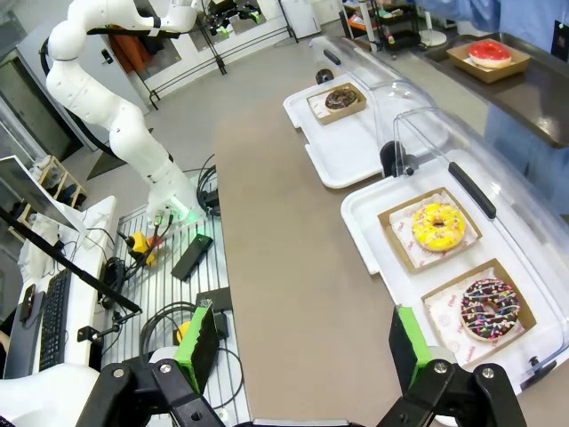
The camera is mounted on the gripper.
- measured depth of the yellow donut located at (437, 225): 0.5 m
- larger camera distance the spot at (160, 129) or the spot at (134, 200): The spot at (160, 129)
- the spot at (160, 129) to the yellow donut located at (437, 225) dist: 3.3 m
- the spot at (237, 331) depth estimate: 0.6 m
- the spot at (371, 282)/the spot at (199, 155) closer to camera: The spot at (371, 282)
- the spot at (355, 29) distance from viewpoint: 3.0 m
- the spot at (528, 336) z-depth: 0.3 m
